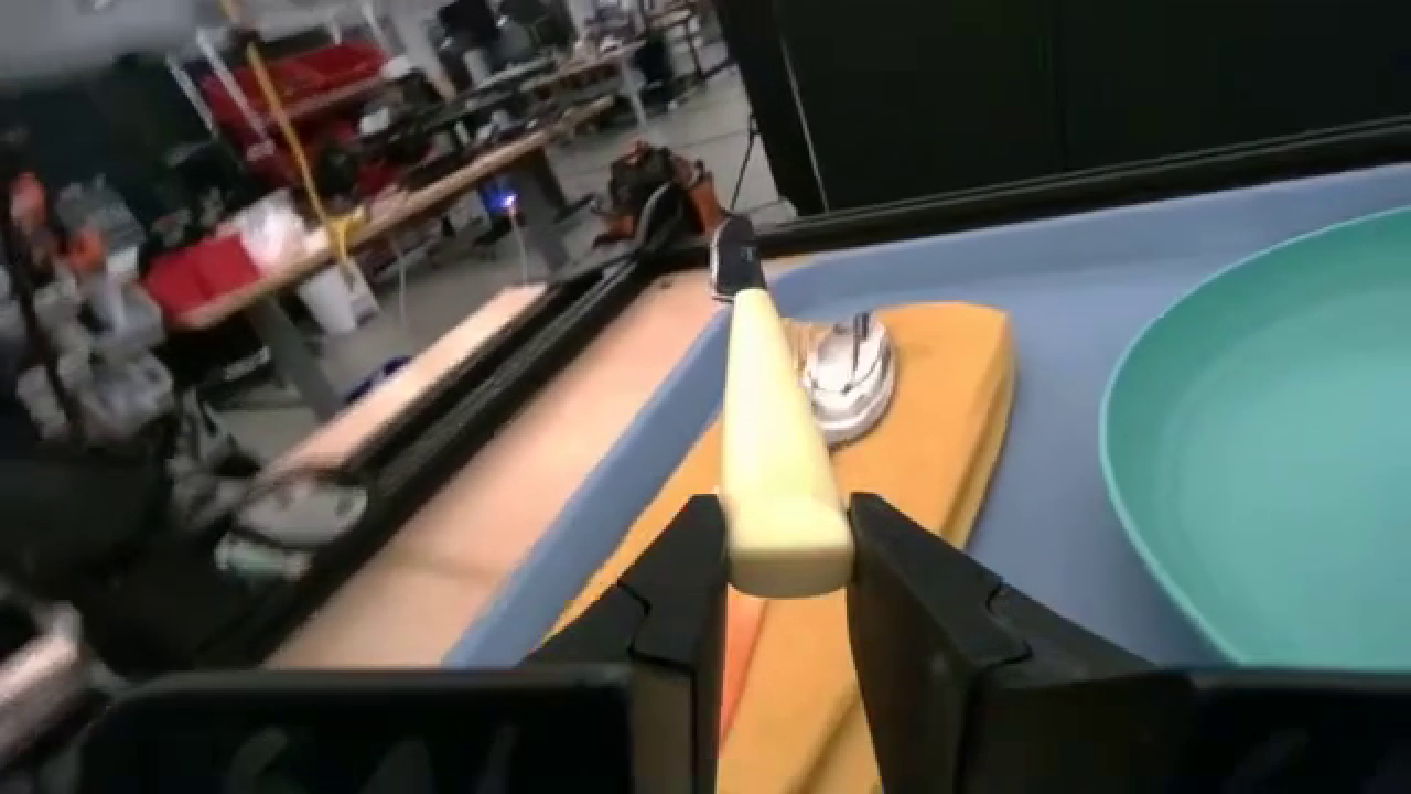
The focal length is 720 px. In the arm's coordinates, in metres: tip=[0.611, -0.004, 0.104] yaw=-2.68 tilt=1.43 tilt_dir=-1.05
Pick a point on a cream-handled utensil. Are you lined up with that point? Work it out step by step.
Cream-handled utensil: pixel (772, 451)
Spot straight below the gripper: (778, 524)
Offset right in the image ~ 0.001 m
Offset up in the image ~ 0.011 m
Image right, in the arm's axes = (cos(yaw), sin(yaw)) = (cos(-2.68), sin(-2.68)) = (-0.895, -0.445)
Image up, in the arm's axes = (-sin(yaw), cos(yaw)) = (0.445, -0.895)
Move = offset right * image right + offset up * image up = 0.001 * (-0.895, -0.445) + 0.011 * (0.445, -0.895) = (0.004, -0.010) m
Target = tip + move = (0.611, -0.004) + (0.004, -0.010) = (0.615, -0.014) m
Distance to move = sqrt(0.004**2 + (-0.010)**2) = 0.011 m
Lined up (within 0.02 m)? 0.011 < 0.02, so yes
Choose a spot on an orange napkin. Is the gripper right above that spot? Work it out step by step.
Orange napkin: pixel (940, 387)
Spot straight below the gripper: (778, 524)
Offset right in the image ~ 0.050 m
Offset up in the image ~ 0.153 m
Image right, in the arm's axes = (cos(yaw), sin(yaw)) = (cos(-2.68), sin(-2.68)) = (-0.895, -0.445)
Image up, in the arm's axes = (-sin(yaw), cos(yaw)) = (0.445, -0.895)
Move = offset right * image right + offset up * image up = 0.050 * (-0.895, -0.445) + 0.153 * (0.445, -0.895) = (0.023, -0.159) m
Target = tip + move = (0.611, -0.004) + (0.023, -0.159) = (0.634, -0.163) m
Distance to move = sqrt(0.023**2 + (-0.159)**2) = 0.161 m
Lined up (within 0.02 m)? 0.161 >= 0.02, so no
